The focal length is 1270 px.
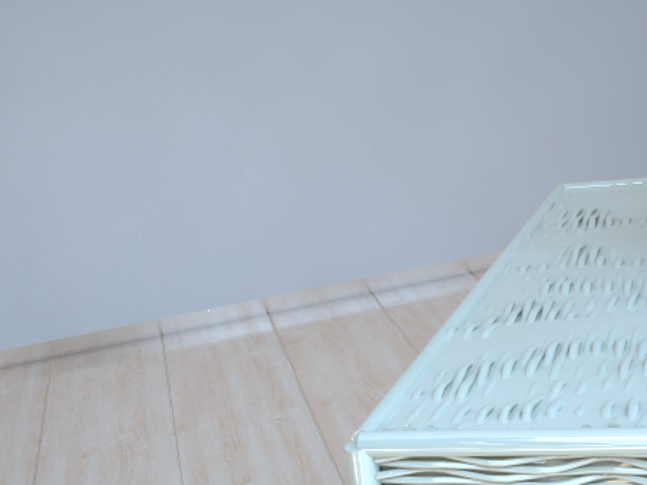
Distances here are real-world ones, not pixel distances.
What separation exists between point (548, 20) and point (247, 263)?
0.90m

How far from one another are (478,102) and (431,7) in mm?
242

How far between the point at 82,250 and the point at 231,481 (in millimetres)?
981

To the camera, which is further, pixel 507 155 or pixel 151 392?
pixel 507 155

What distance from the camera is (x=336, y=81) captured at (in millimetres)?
2924

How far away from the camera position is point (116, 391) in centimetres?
265

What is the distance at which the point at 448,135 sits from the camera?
9.81 ft

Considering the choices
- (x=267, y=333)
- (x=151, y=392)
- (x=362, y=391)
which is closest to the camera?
(x=362, y=391)

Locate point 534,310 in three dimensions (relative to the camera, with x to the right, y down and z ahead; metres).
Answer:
(0.18, 0.06, 1.05)

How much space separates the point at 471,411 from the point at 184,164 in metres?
2.09

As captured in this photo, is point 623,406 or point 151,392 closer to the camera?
point 623,406

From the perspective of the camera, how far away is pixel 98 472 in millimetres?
2236

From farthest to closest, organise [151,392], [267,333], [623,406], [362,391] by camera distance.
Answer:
1. [267,333]
2. [151,392]
3. [362,391]
4. [623,406]

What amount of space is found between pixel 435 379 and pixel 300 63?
202cm

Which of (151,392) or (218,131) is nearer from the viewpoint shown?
(151,392)

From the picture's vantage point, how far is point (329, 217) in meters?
2.99

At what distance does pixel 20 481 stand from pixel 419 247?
1161 millimetres

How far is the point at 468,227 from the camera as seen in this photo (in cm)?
304

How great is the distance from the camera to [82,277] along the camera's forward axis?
2.93 m

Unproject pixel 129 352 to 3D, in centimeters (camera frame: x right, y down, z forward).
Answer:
(-43, 25, 290)

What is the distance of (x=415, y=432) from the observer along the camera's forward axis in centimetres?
84

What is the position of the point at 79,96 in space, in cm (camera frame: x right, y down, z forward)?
(-52, -31, 285)

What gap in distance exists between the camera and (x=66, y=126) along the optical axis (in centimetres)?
286
